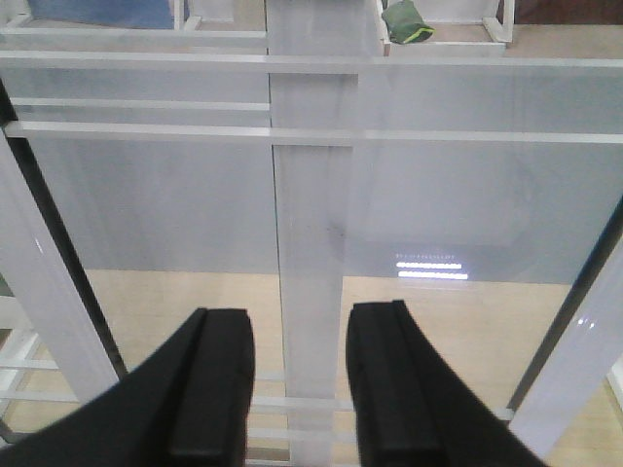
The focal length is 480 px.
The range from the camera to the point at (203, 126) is 47.0 centimeters.
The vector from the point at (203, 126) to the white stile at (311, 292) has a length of 28.0 centimeters.
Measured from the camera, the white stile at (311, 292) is 64.3 centimeters away.
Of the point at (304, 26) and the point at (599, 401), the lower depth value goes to the point at (304, 26).
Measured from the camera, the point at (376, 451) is 7.4 centimeters away.
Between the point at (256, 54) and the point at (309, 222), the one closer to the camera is the point at (256, 54).
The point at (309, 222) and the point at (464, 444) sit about 48.9 centimeters from each other.
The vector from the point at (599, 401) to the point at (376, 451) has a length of 126.4 centimeters.
